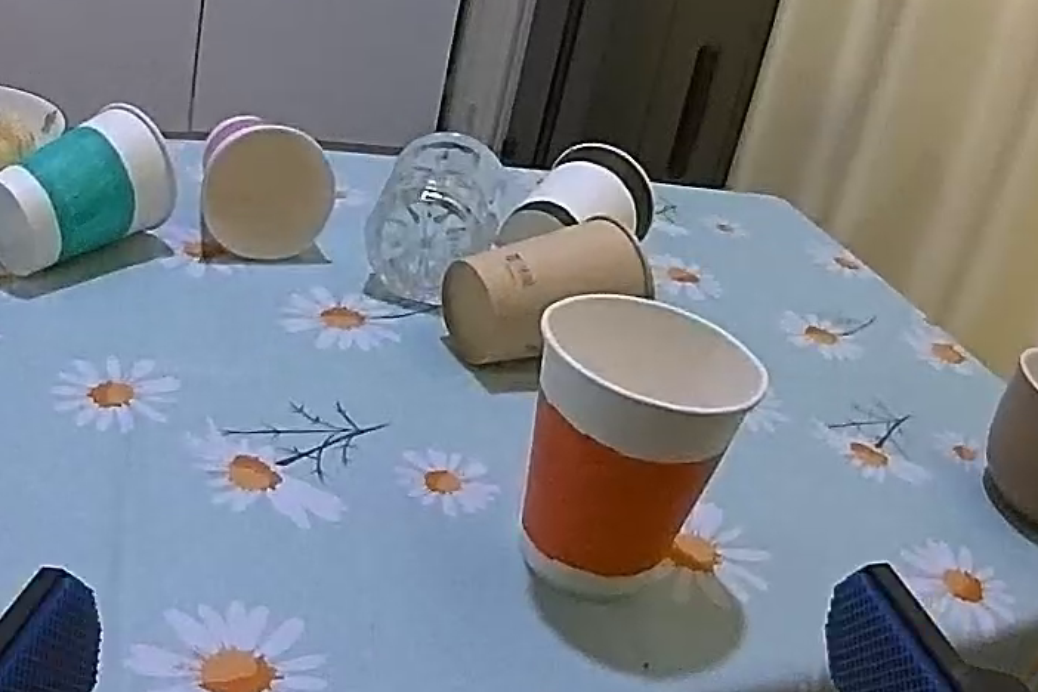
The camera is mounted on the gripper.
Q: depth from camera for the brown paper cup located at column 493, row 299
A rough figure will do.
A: 17 in
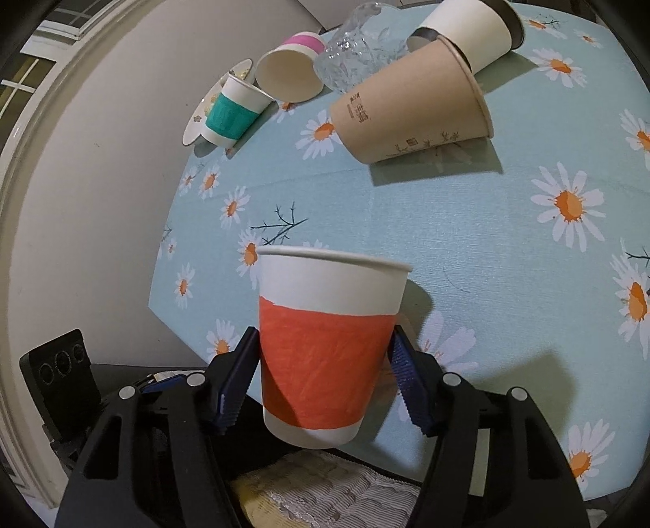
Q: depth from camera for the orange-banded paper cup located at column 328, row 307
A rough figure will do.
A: 4 in
